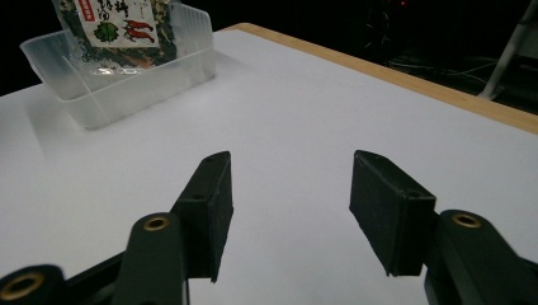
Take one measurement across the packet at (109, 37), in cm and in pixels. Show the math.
Physical span: about 14.0 cm
Edges: (72, 37), (175, 37)
Apparent span = 175 - 72 = 103 px
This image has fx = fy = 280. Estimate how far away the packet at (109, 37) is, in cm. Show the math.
Distance from the camera = focal length * physical span / apparent span = 280 * 14.0 / 103 = 38.1 cm
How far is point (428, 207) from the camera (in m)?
0.07
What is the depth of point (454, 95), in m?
0.38
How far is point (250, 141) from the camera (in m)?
0.32
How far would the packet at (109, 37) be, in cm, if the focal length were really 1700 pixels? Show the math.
Distance from the camera = focal length * physical span / apparent span = 1700 * 14.0 / 103 = 231.1 cm
